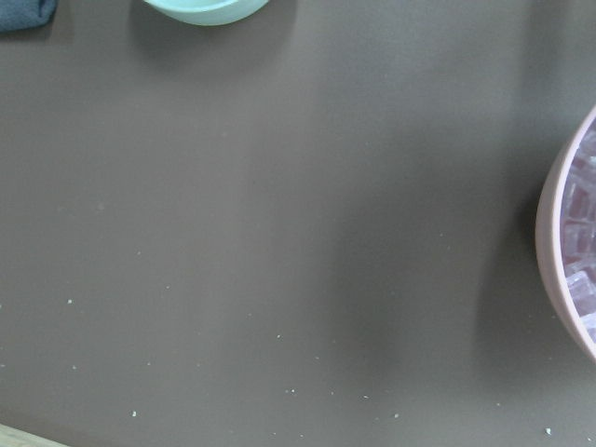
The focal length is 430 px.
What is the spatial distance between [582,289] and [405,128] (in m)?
0.15

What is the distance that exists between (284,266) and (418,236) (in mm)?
98

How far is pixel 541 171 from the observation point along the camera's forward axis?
293 millimetres

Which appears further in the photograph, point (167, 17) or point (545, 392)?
point (167, 17)

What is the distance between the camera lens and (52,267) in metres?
0.34

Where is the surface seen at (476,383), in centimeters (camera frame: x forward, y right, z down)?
(29.0, 11.9, 10.9)

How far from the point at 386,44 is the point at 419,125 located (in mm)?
65

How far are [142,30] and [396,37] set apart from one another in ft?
0.66

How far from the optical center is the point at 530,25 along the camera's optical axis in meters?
0.30

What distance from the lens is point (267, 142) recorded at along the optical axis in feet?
1.06

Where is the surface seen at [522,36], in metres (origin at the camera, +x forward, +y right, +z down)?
(0.301, 0.157, -0.130)

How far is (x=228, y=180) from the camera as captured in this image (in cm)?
32.5

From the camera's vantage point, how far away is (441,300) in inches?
11.69

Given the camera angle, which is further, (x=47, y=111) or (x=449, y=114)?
(x=47, y=111)

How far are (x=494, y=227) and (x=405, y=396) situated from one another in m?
0.13

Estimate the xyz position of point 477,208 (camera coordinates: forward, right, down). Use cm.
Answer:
(29.8, 12.3, -1.0)

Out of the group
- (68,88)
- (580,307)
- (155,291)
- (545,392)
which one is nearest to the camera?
(580,307)

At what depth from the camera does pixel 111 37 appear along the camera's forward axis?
13.71 inches

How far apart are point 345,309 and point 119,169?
8.10 inches

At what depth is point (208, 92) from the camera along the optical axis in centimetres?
33.3

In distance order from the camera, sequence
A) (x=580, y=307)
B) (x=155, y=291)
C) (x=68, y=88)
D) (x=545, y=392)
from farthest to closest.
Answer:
(x=68, y=88), (x=155, y=291), (x=545, y=392), (x=580, y=307)

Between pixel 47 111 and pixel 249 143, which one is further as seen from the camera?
pixel 47 111

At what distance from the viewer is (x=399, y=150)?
0.31 m
